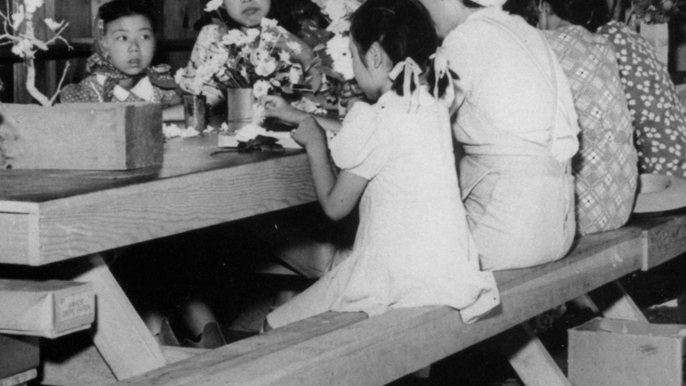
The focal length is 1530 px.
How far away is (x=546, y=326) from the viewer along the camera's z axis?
470 cm

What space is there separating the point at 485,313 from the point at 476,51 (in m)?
0.69

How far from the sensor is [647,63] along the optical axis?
4.85 meters

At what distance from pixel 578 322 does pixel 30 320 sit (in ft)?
8.88

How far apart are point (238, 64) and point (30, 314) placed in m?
1.15

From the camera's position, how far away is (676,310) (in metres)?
5.28

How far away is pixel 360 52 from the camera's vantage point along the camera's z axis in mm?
3419

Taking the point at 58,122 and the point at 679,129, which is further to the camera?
the point at 679,129

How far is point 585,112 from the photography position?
4331 millimetres

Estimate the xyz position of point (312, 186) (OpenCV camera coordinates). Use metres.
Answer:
(-0.07, -0.02, 3.56)

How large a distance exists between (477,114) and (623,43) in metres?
1.19

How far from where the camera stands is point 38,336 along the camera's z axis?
2877 millimetres

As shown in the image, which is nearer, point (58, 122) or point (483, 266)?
point (58, 122)

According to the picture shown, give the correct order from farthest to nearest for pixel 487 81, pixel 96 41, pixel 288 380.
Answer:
pixel 96 41
pixel 487 81
pixel 288 380

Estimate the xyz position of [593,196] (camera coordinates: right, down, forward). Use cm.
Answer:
(72, 1, 436)

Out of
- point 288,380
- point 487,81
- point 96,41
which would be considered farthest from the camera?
point 96,41

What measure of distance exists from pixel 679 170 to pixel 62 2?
7.59 feet

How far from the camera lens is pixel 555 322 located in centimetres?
516

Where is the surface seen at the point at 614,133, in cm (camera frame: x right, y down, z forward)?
(78, -17, 436)

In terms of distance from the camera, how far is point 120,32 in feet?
15.4

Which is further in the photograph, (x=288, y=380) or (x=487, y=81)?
(x=487, y=81)

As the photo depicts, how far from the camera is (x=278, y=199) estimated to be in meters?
3.43

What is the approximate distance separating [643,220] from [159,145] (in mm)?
1874
